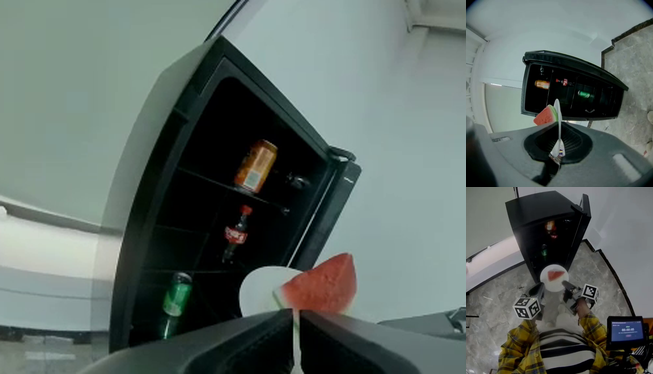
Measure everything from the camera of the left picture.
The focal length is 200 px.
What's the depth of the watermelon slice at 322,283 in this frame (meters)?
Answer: 0.124 meters
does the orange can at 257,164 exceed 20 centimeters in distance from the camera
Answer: yep
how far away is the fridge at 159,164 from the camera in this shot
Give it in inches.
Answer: 9.6 inches
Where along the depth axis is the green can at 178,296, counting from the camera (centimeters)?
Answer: 49.5 centimeters
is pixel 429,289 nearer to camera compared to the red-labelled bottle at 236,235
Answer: nope
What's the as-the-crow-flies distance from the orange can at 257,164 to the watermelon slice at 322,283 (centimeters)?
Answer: 30.9 centimeters
